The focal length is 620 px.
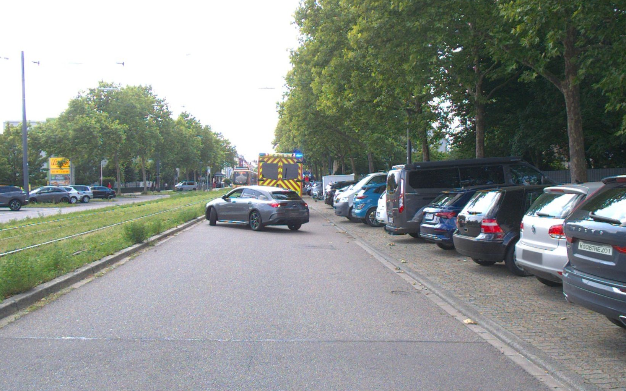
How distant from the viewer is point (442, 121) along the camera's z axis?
120 ft

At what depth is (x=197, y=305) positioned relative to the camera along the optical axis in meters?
7.83

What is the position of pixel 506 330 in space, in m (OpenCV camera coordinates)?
(2.08, 1.38, 6.68)

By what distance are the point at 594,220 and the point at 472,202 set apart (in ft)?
18.8

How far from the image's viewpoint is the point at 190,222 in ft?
72.7

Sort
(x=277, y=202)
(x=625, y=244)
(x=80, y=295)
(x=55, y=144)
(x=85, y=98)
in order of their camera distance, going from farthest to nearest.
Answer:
1. (x=85, y=98)
2. (x=55, y=144)
3. (x=277, y=202)
4. (x=80, y=295)
5. (x=625, y=244)

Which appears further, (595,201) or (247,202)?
(247,202)

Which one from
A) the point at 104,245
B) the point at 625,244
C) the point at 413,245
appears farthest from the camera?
the point at 413,245

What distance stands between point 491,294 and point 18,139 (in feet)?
182

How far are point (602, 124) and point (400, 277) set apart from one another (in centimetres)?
2210

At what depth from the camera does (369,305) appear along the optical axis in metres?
8.08

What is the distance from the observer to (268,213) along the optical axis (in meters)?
20.1

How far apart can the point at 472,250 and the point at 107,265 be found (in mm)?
6473

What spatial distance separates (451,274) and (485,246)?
29.2 inches

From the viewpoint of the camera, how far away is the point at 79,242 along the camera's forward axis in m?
15.4

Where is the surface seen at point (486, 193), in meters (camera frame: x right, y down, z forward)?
(3.16, -0.02, 11.26)

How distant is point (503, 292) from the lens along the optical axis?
873 centimetres

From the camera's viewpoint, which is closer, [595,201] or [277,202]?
[595,201]

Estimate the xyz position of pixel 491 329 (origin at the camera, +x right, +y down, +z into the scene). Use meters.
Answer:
(1.98, 1.41, 6.88)

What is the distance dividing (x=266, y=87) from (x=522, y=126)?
24.5m

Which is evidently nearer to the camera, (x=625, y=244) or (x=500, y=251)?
(x=625, y=244)

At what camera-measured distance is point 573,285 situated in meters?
6.08

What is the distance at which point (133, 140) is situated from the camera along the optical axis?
72.1 m
